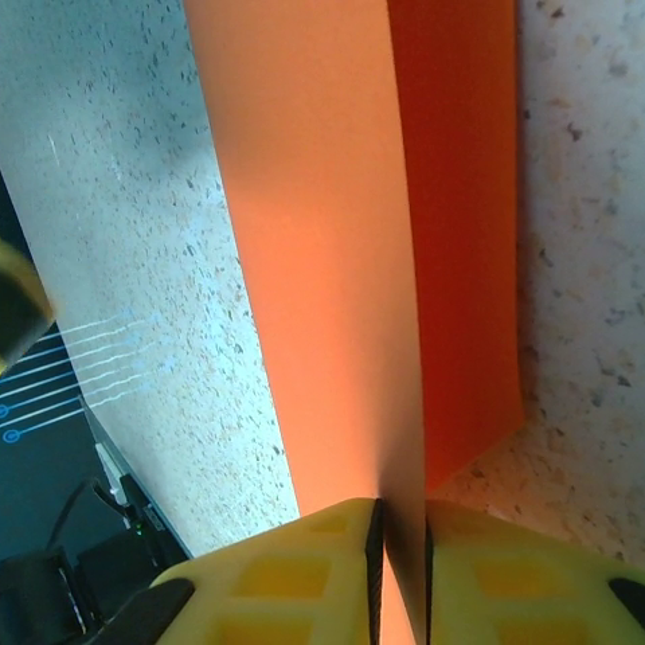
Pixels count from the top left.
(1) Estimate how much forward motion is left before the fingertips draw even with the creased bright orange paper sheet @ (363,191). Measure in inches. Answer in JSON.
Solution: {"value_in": 0.2}
